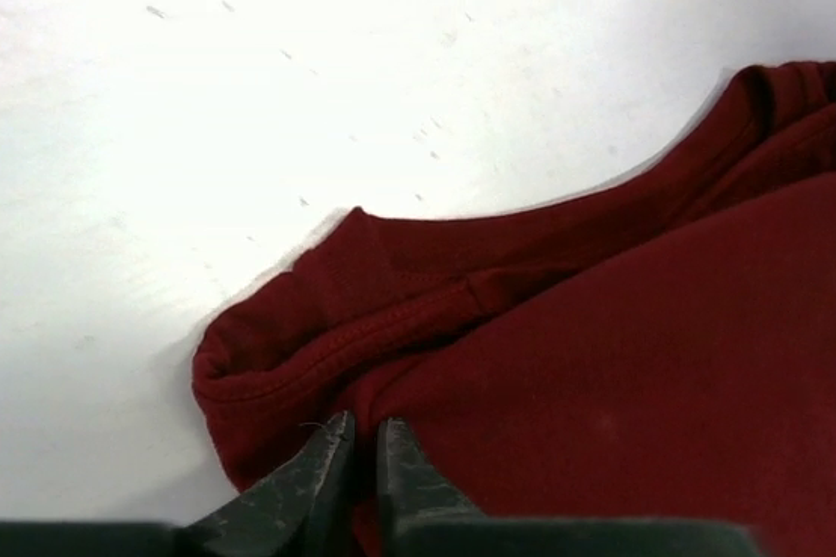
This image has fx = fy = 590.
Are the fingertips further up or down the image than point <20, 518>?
up
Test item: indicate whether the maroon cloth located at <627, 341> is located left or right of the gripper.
right
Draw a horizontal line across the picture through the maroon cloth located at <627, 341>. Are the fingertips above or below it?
below
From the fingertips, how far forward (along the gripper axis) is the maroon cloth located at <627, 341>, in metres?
0.032 metres
